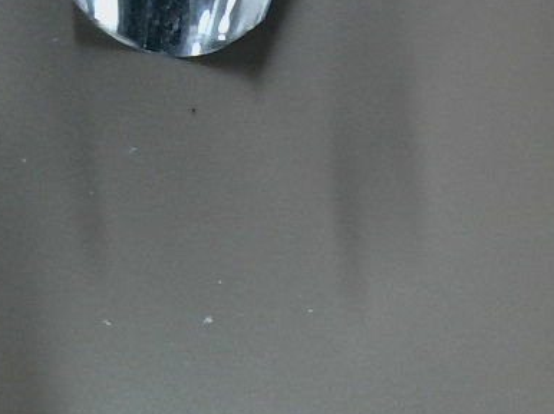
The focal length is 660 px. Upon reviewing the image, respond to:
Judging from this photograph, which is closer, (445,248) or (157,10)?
(157,10)

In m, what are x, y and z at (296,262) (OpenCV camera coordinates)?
(0.007, 0.022, 0.258)

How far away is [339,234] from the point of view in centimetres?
26.1

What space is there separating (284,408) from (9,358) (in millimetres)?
108

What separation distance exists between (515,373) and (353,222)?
0.305 feet

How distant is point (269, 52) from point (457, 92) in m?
0.076

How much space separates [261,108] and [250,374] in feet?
0.339

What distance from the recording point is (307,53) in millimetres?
256

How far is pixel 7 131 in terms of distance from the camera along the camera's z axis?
239 mm

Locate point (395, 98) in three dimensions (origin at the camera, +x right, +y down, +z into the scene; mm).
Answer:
(46, -42, 262)

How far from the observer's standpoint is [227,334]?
0.255 meters

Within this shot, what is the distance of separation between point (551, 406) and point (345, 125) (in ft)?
0.476

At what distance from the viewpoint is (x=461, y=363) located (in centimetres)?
27.2

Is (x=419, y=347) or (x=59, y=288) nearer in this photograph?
(x=59, y=288)

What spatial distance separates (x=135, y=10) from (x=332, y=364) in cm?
15.2

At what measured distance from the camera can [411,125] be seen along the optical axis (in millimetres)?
264

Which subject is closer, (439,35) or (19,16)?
(19,16)

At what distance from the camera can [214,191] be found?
25.2 centimetres

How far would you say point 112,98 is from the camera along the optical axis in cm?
24.5

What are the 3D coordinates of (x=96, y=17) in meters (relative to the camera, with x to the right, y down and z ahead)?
(-0.061, -0.064, 0.225)

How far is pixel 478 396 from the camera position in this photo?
273 millimetres
